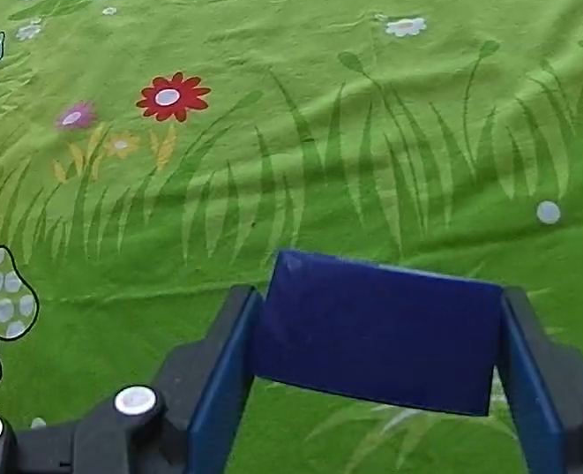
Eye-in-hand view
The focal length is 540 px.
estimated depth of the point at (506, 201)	0.211m
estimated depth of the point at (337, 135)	0.242m
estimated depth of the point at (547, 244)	0.200m
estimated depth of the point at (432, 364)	0.103m
